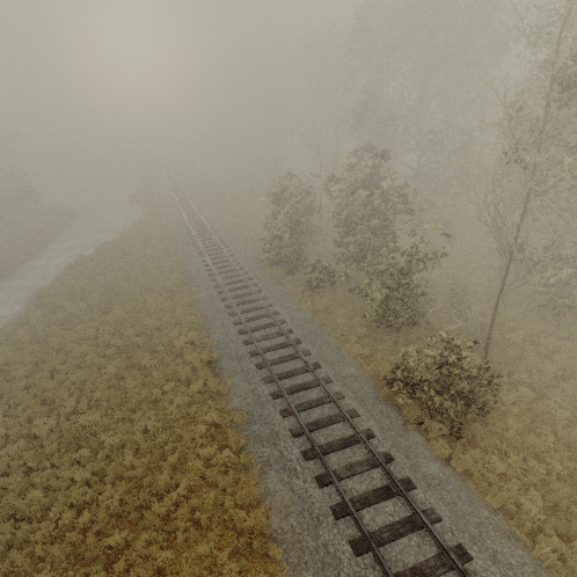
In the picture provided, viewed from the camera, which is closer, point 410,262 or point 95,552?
point 95,552

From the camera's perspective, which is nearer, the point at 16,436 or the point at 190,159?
the point at 16,436

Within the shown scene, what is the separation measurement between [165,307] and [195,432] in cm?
1075

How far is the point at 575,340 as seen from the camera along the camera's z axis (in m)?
17.0

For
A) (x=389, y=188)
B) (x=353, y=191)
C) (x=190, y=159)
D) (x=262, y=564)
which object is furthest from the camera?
(x=190, y=159)

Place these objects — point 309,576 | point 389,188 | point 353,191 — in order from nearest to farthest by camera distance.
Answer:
point 309,576 → point 389,188 → point 353,191

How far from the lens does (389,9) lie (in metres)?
29.0

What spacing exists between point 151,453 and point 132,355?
6.43 metres

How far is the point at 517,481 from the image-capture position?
11008 millimetres

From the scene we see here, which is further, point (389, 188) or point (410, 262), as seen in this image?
point (389, 188)

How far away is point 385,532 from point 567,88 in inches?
492

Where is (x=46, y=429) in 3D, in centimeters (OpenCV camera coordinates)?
(-943, 550, 1334)

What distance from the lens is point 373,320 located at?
17.4 meters

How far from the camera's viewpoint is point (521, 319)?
18.5 meters

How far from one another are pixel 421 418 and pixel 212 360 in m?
9.01

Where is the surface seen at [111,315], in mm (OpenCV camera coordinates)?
(-10526, 1653, 21085)

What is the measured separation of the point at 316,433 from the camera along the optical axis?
1230 cm

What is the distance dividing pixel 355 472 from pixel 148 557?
6.28 metres

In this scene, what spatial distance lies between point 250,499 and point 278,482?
99 cm
